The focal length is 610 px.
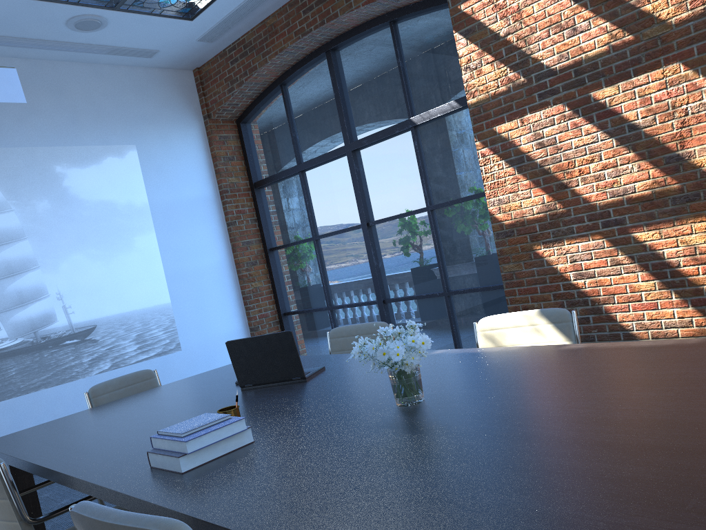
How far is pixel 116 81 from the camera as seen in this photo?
6.75 metres

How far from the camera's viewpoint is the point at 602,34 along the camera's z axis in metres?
4.01

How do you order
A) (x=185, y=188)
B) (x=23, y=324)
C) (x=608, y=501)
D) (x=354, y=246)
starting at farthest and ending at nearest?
(x=185, y=188) → (x=354, y=246) → (x=23, y=324) → (x=608, y=501)

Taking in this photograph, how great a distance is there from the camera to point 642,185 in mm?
4010

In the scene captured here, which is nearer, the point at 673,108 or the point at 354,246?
the point at 673,108

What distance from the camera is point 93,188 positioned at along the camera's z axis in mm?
6444

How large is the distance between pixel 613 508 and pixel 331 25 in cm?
558

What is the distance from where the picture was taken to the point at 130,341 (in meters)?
6.55

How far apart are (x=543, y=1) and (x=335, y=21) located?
217cm

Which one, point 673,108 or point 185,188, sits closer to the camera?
point 673,108

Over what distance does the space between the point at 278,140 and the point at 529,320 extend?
4.89 metres

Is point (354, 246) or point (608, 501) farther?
point (354, 246)

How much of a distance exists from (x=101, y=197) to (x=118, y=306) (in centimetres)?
117

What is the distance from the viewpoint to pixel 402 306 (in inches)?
250

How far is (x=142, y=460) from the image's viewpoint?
225 cm

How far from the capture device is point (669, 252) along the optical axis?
13.0 feet

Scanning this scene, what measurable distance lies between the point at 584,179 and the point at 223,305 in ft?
14.9

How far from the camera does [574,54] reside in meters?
4.16

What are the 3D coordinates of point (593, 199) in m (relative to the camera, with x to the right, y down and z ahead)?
(1.68, -0.63, 4.25)

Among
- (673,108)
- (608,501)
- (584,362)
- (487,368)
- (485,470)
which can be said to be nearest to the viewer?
(608,501)

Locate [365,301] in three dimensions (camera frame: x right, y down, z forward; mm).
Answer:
(140, 130, 6727)

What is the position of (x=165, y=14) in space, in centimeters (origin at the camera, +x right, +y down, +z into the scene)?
(-179, -262, 583)

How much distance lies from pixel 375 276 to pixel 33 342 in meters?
3.43
